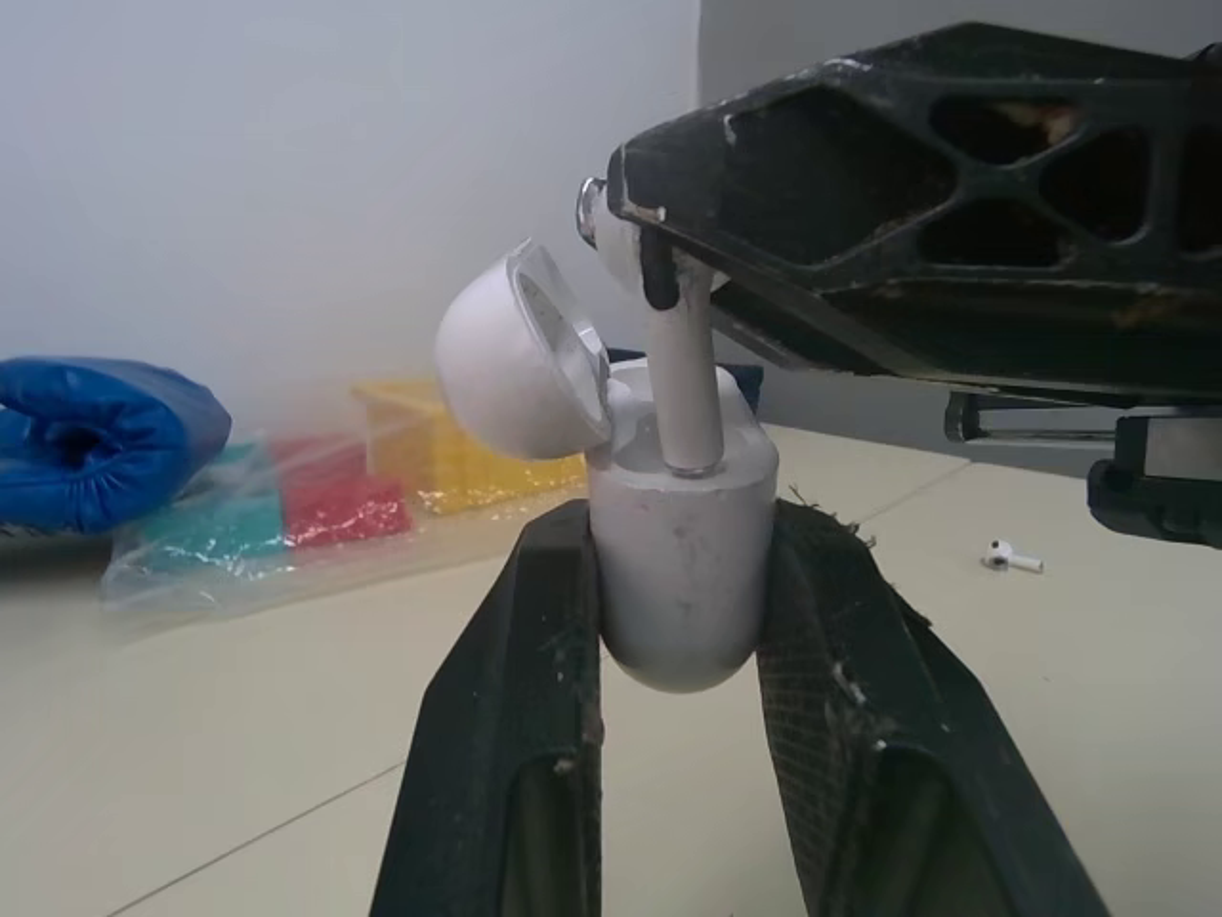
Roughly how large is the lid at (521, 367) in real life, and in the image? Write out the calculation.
Physical size ≈ 2.0 cm
Edges: (471, 282), (572, 453)
Size in pixels = √((572 − 471)² + (453 − 282)²) = 199 px
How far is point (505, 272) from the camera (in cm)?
7.2
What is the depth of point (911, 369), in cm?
6.6
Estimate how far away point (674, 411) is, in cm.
7.2
